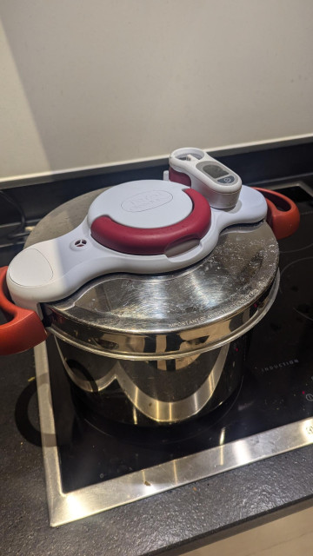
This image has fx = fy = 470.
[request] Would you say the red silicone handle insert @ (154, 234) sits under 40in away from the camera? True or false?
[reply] true
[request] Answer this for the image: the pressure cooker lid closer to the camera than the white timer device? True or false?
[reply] true
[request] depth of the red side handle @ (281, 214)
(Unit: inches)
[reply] about 20.2in
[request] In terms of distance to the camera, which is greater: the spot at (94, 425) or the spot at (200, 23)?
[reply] the spot at (200, 23)
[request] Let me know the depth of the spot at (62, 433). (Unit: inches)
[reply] about 19.2in
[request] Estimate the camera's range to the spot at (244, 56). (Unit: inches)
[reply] about 25.2in
